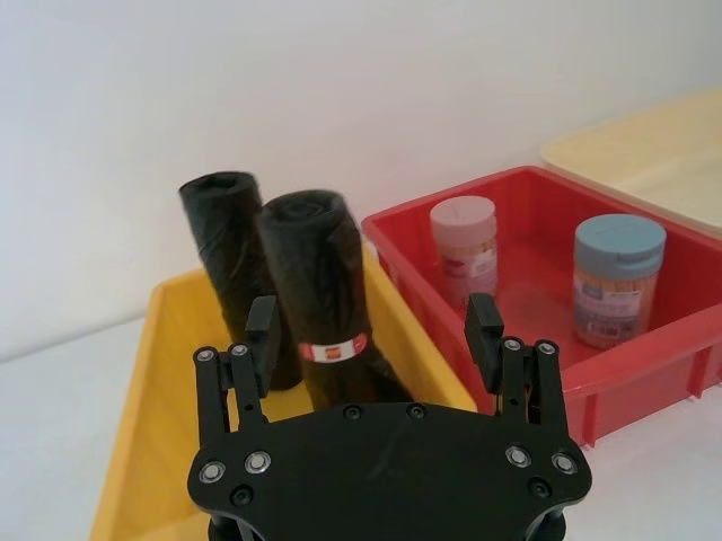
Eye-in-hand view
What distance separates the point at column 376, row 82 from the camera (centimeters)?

The depth is 45.0 centimeters.

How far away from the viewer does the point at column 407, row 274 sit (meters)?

The camera is 0.332 meters from the point at column 407, row 274.

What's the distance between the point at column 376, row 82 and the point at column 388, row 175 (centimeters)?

Close to 9.7 centimeters.

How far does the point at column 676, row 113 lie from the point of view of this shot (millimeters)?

The point at column 676, row 113 sits about 512 millimeters away.

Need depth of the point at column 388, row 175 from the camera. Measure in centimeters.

Roughly 49.5 centimeters from the viewpoint.

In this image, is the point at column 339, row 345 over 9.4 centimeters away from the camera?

yes

